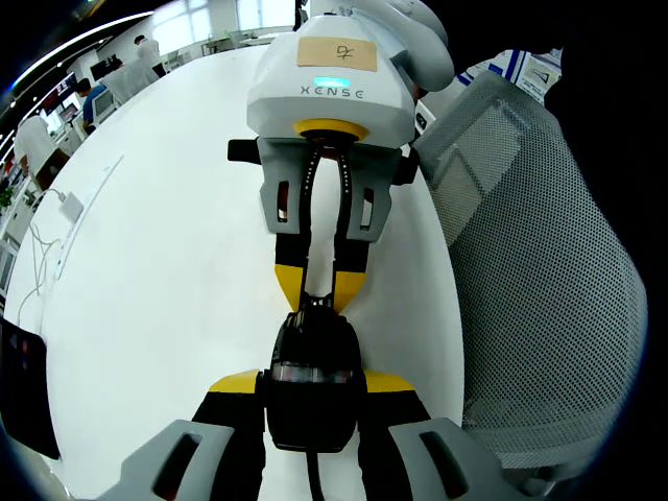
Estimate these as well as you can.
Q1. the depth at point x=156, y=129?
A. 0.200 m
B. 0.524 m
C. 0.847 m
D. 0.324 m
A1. D

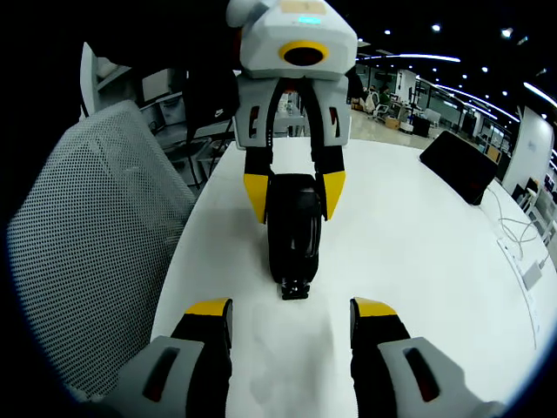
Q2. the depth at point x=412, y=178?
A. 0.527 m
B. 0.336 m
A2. B

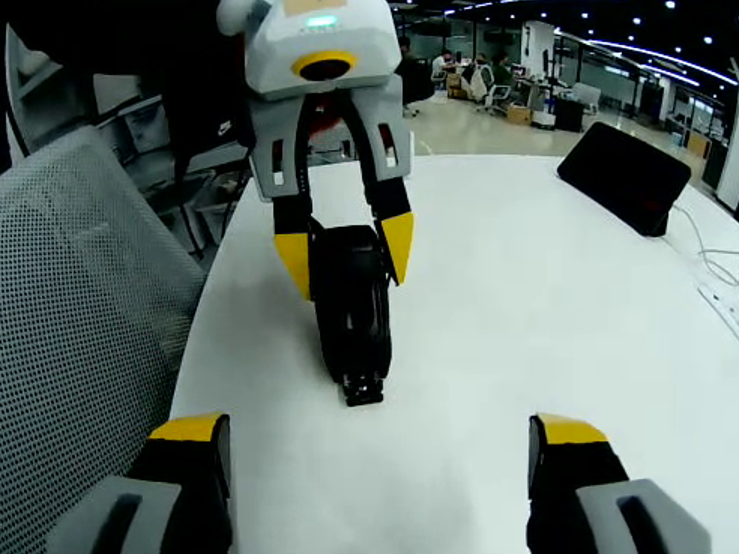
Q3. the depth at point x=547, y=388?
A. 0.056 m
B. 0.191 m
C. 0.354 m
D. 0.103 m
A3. B

